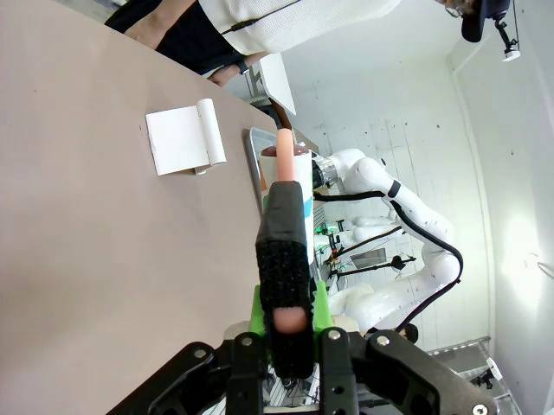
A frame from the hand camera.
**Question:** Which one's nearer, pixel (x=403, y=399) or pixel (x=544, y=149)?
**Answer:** pixel (x=403, y=399)

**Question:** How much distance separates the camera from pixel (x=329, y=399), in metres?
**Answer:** 0.08 m

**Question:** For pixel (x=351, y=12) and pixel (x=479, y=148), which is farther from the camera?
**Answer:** pixel (x=479, y=148)

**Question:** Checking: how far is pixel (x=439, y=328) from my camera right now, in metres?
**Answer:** 3.87 m

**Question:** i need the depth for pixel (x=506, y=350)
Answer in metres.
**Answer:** 2.96 m

